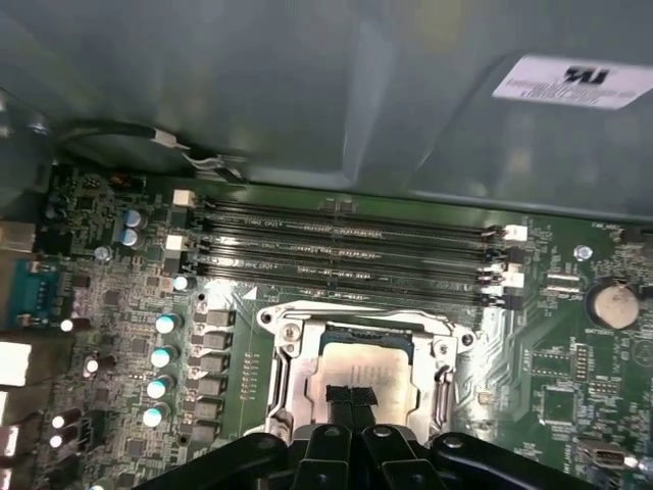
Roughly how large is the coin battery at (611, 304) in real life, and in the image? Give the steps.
True size ≈ 2.3 cm
Edge pixels: (609, 329), (615, 279)
Size in pixels = √((615 - 609)² + (329 - 279)²) = 50 px
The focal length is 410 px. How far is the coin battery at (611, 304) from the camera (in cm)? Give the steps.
Distance from the camera = focal length · true size / size in pixels = 410 · 2.3 / 50 = 18.9 cm
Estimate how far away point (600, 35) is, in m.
0.069
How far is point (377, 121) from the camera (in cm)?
11.9
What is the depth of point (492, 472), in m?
0.097
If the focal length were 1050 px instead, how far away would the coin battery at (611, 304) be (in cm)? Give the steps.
Distance from the camera = focal length · true size / size in pixels = 1050 · 2.3 / 50 = 48.3 cm
